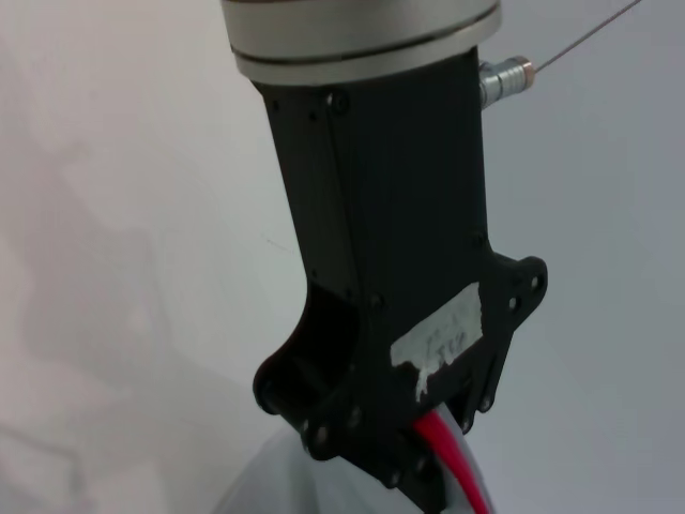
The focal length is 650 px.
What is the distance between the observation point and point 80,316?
1.081 ft

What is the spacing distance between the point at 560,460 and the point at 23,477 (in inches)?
12.61

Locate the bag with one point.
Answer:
(277, 481)

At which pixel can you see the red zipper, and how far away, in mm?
(444, 450), 189 mm

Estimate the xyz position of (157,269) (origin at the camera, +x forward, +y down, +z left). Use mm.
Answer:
(356, 6, 105)

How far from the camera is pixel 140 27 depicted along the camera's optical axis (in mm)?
394

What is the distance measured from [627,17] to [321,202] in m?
0.447

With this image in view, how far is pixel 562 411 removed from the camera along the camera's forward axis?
0.441m

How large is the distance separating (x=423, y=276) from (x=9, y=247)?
0.810 feet

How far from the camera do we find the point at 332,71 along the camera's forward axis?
0.398 feet

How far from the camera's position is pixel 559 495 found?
0.427 m

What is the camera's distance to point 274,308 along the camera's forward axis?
377mm

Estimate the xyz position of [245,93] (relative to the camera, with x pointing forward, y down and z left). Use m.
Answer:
(0.414, -0.105, 0.066)

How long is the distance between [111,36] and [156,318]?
170 millimetres

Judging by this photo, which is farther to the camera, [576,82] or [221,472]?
[576,82]

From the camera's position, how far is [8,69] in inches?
13.82

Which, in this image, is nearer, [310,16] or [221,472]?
[310,16]

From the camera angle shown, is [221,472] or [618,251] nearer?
[221,472]

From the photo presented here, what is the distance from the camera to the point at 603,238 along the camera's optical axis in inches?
18.19
